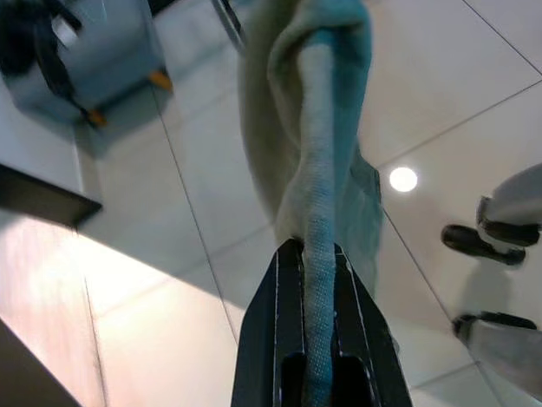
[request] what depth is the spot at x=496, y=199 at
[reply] 57.1 centimeters.
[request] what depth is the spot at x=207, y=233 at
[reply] 113.8 centimeters.
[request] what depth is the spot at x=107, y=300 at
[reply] 119.7 centimeters.
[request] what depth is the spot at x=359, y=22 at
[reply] 9.6 centimeters.
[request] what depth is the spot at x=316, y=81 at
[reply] 9.2 centimeters.
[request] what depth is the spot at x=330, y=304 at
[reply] 7.1 centimeters.
